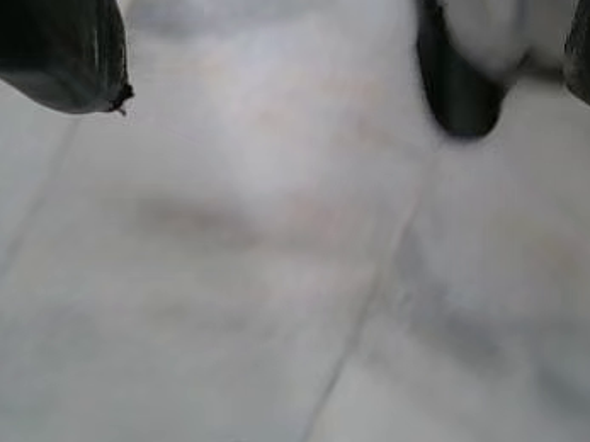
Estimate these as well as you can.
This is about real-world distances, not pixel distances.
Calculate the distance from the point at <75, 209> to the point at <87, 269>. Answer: Estimated: 5.6 centimeters.
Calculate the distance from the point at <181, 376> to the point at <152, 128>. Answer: Estimated: 22.8 centimeters.
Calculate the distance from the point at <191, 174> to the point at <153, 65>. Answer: Estimated: 10.8 centimeters.
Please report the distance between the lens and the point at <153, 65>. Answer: The camera is 63.1 centimeters from the point at <153, 65>.
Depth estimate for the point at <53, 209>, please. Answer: Somewhere near 64.4 centimeters.
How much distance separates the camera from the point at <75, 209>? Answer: It's about 64.2 centimeters away.
